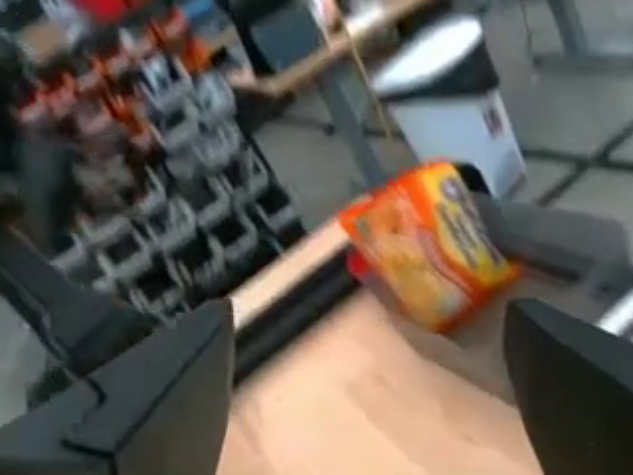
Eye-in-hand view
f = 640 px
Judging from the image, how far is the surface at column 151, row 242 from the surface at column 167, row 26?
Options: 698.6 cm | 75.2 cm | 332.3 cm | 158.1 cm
75.2 cm
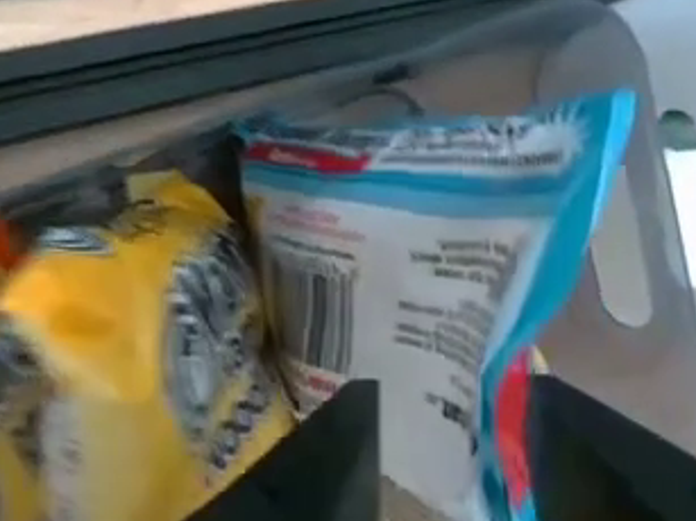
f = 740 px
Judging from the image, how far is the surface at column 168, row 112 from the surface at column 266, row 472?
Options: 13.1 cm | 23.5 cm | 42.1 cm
13.1 cm
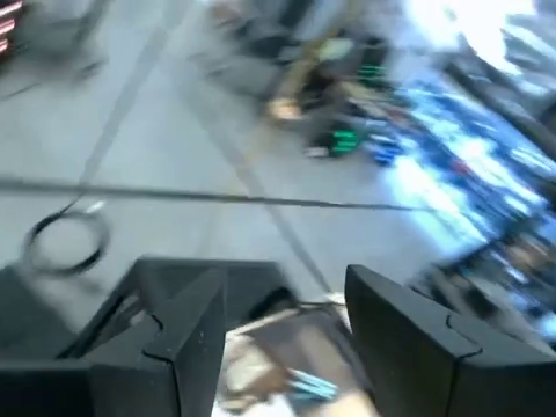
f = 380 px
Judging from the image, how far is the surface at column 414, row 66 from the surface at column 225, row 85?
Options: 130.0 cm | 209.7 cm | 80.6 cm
209.7 cm
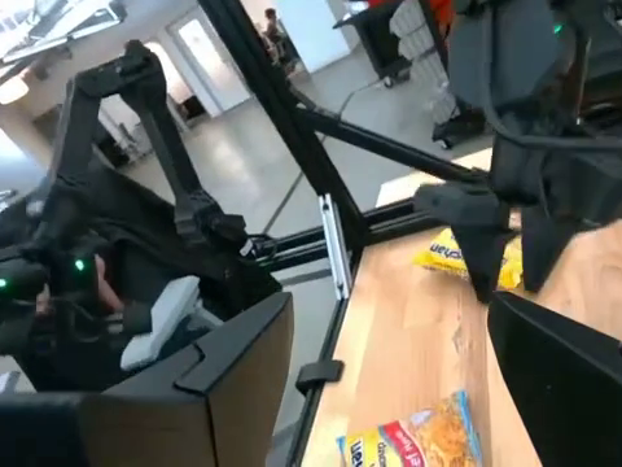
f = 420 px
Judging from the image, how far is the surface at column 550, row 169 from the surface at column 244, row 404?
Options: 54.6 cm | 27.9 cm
27.9 cm
